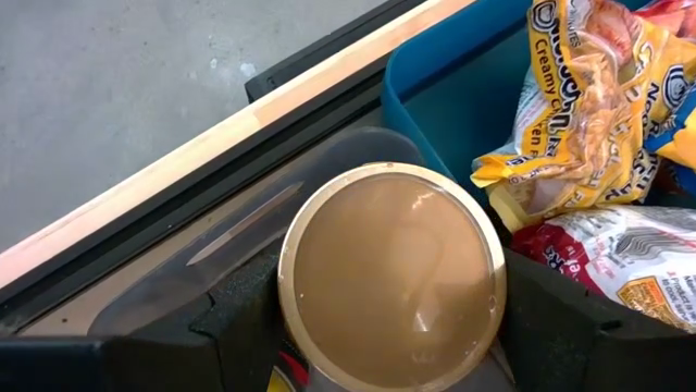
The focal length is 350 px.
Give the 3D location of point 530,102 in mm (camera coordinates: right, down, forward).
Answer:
(92, -50, 180)

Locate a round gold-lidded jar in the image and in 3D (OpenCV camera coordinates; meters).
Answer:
(393, 277), at (0.010, 0.019, 0.088)

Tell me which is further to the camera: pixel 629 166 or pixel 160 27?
pixel 160 27

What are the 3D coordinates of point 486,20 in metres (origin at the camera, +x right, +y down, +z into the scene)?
(0.068, -0.090, 0.176)

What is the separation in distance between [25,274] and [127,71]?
1.08 metres

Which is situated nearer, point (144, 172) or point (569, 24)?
point (569, 24)

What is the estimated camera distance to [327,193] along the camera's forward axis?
9.0 cm

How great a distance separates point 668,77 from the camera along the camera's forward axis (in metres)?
0.18

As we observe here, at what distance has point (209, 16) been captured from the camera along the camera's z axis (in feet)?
3.50

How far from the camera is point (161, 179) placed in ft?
0.62

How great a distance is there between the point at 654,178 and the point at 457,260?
6.84 inches

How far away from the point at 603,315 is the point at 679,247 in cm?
9.5

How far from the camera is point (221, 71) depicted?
3.428 ft

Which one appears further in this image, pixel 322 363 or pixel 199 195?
pixel 199 195

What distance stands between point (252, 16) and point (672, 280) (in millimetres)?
1195

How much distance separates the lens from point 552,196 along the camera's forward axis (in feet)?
0.58

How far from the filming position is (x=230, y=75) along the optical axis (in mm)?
1044

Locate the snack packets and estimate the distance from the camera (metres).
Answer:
[593, 120], 0.143 metres

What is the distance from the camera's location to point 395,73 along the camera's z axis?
0.16 metres
